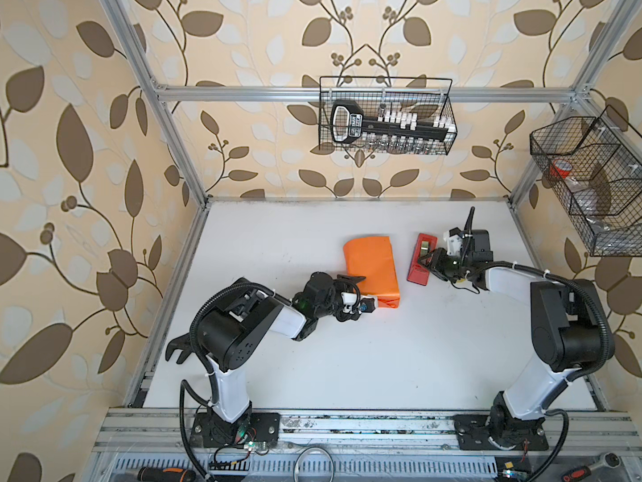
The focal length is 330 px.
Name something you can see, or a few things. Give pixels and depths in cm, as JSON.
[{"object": "black socket tool set", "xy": [349, 124], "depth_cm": 85.8}, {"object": "red capped item in basket", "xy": [559, 167], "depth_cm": 89.3}, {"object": "red handled ratchet wrench", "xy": [611, 459], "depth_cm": 70.8}, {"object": "metal ring", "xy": [297, 460], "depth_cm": 67.8}, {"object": "aluminium front rail", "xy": [119, 432], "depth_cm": 76.8}]
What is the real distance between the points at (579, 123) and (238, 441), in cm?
118.6
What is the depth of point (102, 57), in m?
0.763
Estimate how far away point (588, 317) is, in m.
0.506
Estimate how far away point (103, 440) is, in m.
0.752
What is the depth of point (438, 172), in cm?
116.5
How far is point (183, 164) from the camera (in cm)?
112.7
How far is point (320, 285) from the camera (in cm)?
74.9
